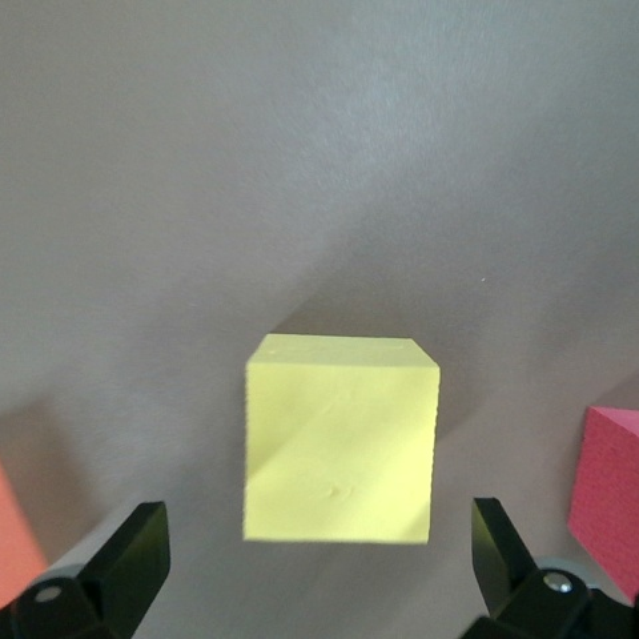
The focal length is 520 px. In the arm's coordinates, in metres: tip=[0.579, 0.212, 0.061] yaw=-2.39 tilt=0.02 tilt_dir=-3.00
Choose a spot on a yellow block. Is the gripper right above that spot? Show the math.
Yellow block: at (341, 406)
Spot straight below the gripper: (321, 502)
Gap right in the picture ≈ 0.007 m
Gap up in the picture ≈ 0.031 m
Picture right, in the arm's axes = (cos(yaw), sin(yaw)) = (cos(-2.39), sin(-2.39)) = (-0.731, -0.683)
Picture up, in the arm's axes = (-sin(yaw), cos(yaw)) = (0.683, -0.731)
Move = gap right × picture right + gap up × picture up = 0.007 × (-0.731, -0.683) + 0.031 × (0.683, -0.731) = (0.016, -0.027) m
New position = tip + move = (0.579, 0.212) + (0.016, -0.027) = (0.595, 0.185) m
Length of the move = √(0.016² + (-0.027)²) = 0.031 m
Lined up (within 0.02 m)? 0.031 ≥ 0.02, so no
